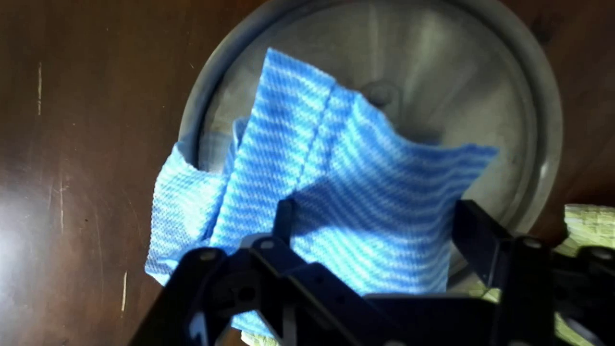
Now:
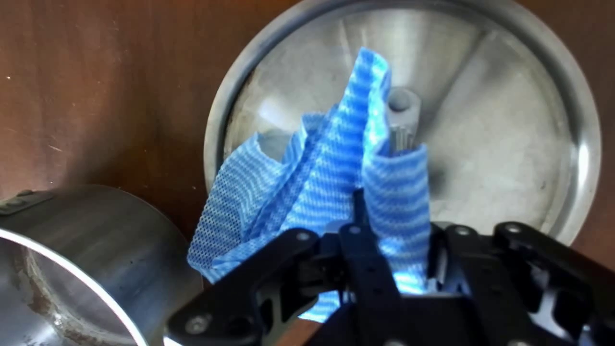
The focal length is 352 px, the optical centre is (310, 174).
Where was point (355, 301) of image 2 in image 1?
on the gripper
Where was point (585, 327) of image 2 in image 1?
on the gripper
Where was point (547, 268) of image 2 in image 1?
on the gripper
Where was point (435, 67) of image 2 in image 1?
out of view
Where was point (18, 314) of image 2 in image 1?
hidden
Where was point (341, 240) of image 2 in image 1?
on the gripper
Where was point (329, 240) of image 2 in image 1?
on the gripper
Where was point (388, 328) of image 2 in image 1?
on the gripper
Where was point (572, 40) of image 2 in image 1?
out of view
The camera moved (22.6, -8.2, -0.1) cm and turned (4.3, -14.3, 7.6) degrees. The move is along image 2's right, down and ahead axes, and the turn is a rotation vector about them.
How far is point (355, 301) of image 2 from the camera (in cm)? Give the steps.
In image 1: it moves with the camera, so can't triangulate
Depth ≈ 8.7 cm
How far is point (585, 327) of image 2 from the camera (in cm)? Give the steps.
In image 1: it moves with the camera, so can't triangulate
Depth ≈ 9.3 cm
